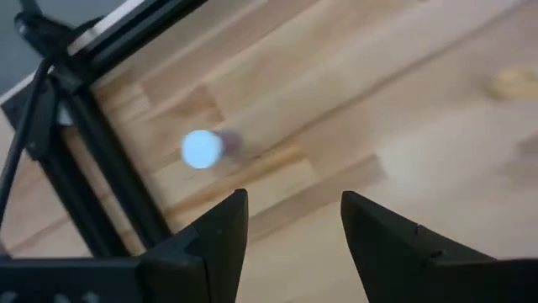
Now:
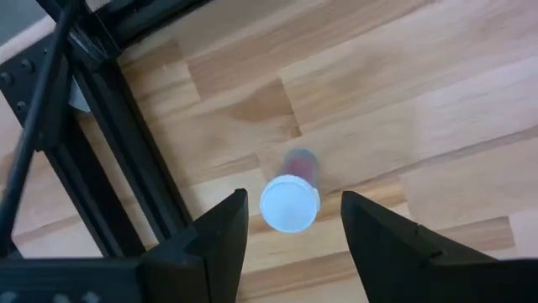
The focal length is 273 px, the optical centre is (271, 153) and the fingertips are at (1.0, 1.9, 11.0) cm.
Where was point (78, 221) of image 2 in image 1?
[65, 223]
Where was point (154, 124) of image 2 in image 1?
[120, 130]
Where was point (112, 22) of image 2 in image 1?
[86, 59]
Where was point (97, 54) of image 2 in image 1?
[74, 80]
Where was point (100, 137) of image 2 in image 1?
[81, 147]
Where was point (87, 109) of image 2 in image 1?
[71, 124]
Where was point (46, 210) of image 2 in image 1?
[37, 219]
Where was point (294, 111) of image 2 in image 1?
[217, 103]
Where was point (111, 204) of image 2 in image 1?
[92, 199]
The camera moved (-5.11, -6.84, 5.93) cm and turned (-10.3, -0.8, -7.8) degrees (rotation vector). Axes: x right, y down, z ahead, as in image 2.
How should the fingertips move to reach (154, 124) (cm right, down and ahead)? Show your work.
Match in image 1: (120, 130)
Lens distortion: small
Without the rotation = (120, 130) rotated by (10.3, 0.8, 7.8) degrees = (127, 59)
Shift in y = 59 - 124 = -65 px
Pixels from centre = 59 - 153 = -94 px
Depth = (focal length × move down - pixels from centre × move ahead) / shift = (273 × (-6.84) - (-94) × 5.93) / (-65) = (-1867.32 - (-557.42)) / (-65) = -1309.9 / (-65) = 20.2 cm
Right of the camera = (x - centre x) × depth / focal length = (154 - 271) × 20.2 / 273 = -8.7 cm
Down from the camera = (y - centre y) × depth / focal length = (124 - 153) × 20.2 / 273 = -2.1 cm
Offset = (right, down, depth) - fingertips = (-8.7, -2.1, 20.2) - (1.0, 1.9, 11.0) = (-9.7, -4.0, 9.2) cm
Between the fingers? no
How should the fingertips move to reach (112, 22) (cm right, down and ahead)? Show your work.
Match in image 1: (86, 59)
Lens distortion: small
Without the rotation = (86, 59) rotated by (10.3, 0.8, 7.8) degrees = (94, -26)
Shift in y = -26 - 22 = -48 px
Pixels from centre = -26 - 153 = -179 px
Depth = (focal length × move down - pixels from centre × move ahead) / shift = (273 × (-6.84) - (-179) × 5.93) / (-48) = (-1867.32 - (-1061.47)) / (-48) = -805.85 / (-48) = 16.8 cm
Right of the camera ≈ -9.9 cm
Down from the camera ≈ -8.3 cm
Offset = (right, down, depth) - fingertips = (-9.9, -8.3, 16.8) - (1.0, 1.9, 11.0) = (-10.9, -10.2, 5.8) cm
Between the fingers? no
